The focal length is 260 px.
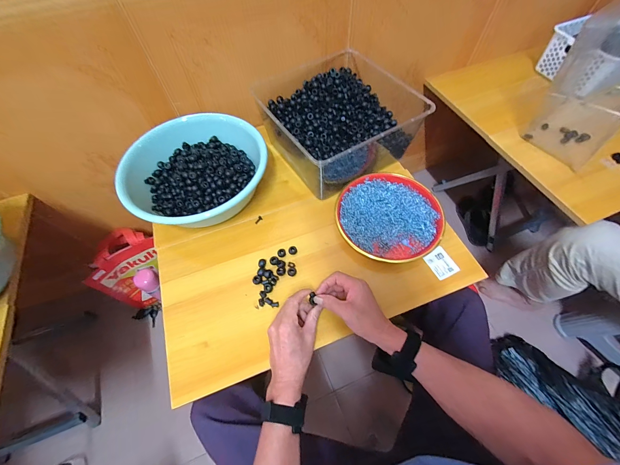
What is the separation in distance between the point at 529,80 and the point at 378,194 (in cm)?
64.2

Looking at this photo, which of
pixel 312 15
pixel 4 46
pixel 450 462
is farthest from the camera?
pixel 312 15

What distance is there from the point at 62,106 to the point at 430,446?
3.136 ft

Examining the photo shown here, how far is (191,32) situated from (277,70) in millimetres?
182

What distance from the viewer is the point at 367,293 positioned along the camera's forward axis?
1.364 feet

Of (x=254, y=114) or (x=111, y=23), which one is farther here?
(x=254, y=114)

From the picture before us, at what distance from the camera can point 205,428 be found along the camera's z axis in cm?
49.7

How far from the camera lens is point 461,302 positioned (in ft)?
1.864

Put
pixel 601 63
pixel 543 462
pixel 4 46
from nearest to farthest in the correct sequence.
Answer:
1. pixel 543 462
2. pixel 4 46
3. pixel 601 63

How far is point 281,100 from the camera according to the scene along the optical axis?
61.1cm

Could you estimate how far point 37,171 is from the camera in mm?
577

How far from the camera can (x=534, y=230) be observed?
3.255ft

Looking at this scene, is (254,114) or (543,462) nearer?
(543,462)

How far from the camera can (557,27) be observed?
0.640 m

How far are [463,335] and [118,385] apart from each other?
96.6 centimetres

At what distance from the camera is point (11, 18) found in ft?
1.295

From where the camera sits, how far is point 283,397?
1.201 ft

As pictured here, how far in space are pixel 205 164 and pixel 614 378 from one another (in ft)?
4.086

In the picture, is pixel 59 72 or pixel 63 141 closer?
pixel 59 72

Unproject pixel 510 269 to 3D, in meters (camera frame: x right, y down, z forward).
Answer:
(0.594, 0.110, 0.772)

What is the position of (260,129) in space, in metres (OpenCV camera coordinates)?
(-0.123, -0.260, 0.661)

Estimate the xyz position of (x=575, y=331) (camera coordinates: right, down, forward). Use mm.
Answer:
(801, 297, 788)

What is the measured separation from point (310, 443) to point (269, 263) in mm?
333
